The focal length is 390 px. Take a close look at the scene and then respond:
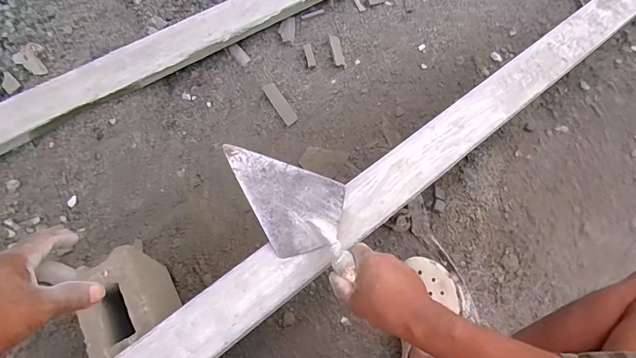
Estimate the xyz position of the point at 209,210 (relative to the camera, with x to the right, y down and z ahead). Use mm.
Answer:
(-220, 64, 800)

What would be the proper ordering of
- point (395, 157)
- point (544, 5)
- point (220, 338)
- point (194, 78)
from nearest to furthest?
point (220, 338) < point (395, 157) < point (194, 78) < point (544, 5)

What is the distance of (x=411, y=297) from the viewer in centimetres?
41.5

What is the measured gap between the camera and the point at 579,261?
750 millimetres

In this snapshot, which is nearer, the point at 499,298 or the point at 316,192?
the point at 316,192

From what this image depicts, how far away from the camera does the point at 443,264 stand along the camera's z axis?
76.1 centimetres

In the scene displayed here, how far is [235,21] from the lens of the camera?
0.878 m

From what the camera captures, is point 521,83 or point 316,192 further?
point 521,83

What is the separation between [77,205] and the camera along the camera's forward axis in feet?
2.568

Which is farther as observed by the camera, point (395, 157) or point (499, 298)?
point (499, 298)

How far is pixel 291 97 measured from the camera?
893 mm

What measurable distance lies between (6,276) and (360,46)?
0.846 metres

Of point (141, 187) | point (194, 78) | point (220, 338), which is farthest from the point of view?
point (194, 78)

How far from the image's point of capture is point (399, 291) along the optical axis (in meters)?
0.421

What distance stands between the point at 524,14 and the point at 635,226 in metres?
0.598

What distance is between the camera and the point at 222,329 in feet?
1.655

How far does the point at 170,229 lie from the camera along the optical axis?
78.1cm

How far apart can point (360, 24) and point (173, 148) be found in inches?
21.38

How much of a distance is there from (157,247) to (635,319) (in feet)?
2.415

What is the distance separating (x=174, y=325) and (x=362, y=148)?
518mm

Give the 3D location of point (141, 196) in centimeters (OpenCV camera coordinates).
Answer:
(-35.0, 3.5, 78.2)

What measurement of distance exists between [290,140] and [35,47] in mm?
586

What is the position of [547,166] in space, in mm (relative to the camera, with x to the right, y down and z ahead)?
(493, -27, 847)
